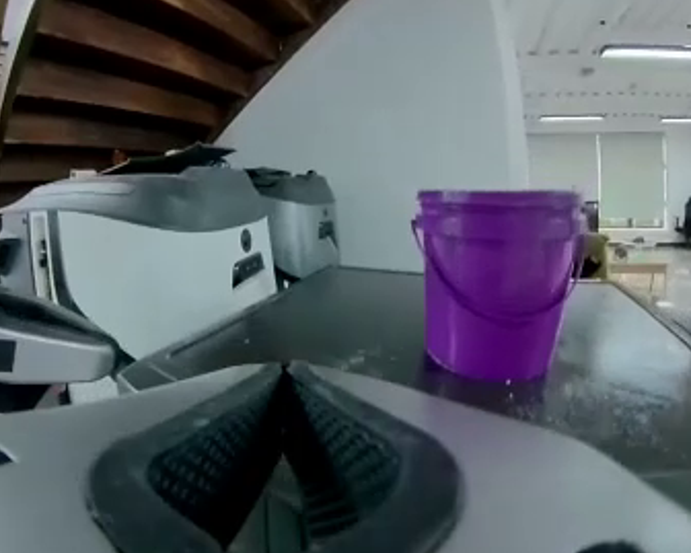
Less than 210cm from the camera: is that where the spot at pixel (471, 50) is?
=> yes
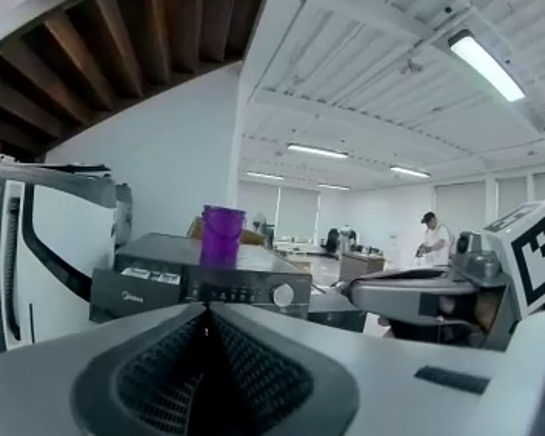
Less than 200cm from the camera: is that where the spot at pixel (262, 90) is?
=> no
